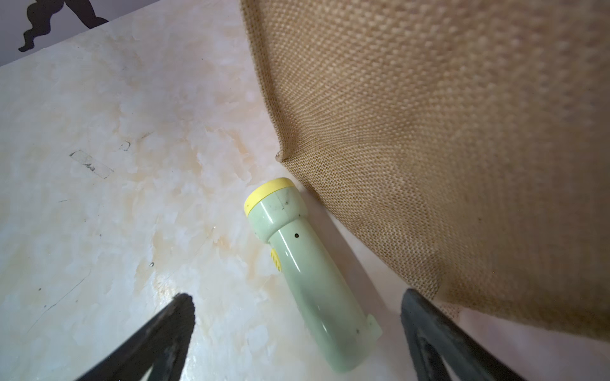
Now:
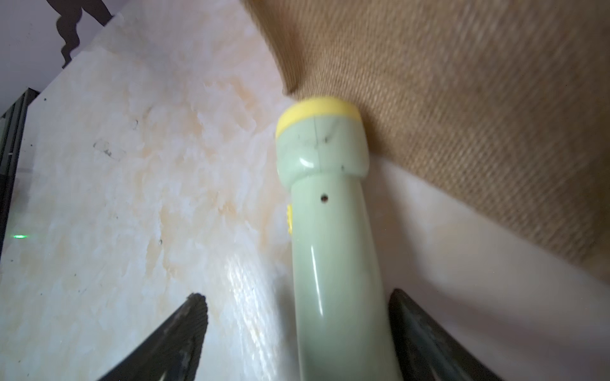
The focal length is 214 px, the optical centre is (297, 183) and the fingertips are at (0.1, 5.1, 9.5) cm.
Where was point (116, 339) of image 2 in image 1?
[95, 354]
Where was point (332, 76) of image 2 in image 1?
[316, 165]
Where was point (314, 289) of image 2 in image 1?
[295, 304]
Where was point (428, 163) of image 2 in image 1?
[366, 234]
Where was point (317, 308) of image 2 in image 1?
[301, 319]
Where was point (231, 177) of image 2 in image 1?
[226, 217]
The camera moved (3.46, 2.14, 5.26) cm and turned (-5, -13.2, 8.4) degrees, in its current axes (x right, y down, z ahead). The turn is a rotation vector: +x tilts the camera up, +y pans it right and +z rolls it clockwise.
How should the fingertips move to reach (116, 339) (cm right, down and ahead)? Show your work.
In image 1: (95, 354)
Lens distortion: small
Without the rotation = (95, 354) rotated by (5, 13.2, -8.4) degrees = (200, 322)
Parallax in x = 200 − 116 = 84 px
Pixels from centre = 200 − 297 = -97 px
Depth = (focal length × move right − pixels from centre × move ahead) / parallax = (214 × 3.46 − (-97) × 5.26) / 84 = (740.44 − (-510.22)) / 84 = 1250.66 / 84 = 14.9 cm
Right of the camera ≈ -12.6 cm
Down from the camera ≈ 10.2 cm
From the fingertips = (right, down, depth) − fingertips = (-12.6, 10.2, 14.9) − (0.1, 5.1, 9.5) = (-12.7, 5.1, 5.4) cm
If I closed now, would that point be between the fingertips? no
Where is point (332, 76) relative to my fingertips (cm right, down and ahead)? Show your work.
In image 1: (316, 165)
Lens distortion: small
Without the rotation = (316, 165) rotated by (5, 13.2, -8.4) degrees = (364, 138)
Parallax in y = 138 − 76 = 62 px
Pixels from centre = 138 − 183 = -45 px
Depth = (focal length × move down − pixels from centre × move ahead) / parallax = (214 × 2.14 − (-45) × 5.26) / 62 = (457.96 − (-236.7)) / 62 = 694.66 / 62 = 11.2 cm
Right of the camera ≈ 1.9 cm
Down from the camera ≈ -5.2 cm
From the fingertips = (right, down, depth) − fingertips = (1.9, -5.2, 11.2) − (0.1, 5.1, 9.5) = (1.8, -10.3, 1.7) cm
If I closed now, would that point be between the fingertips? no
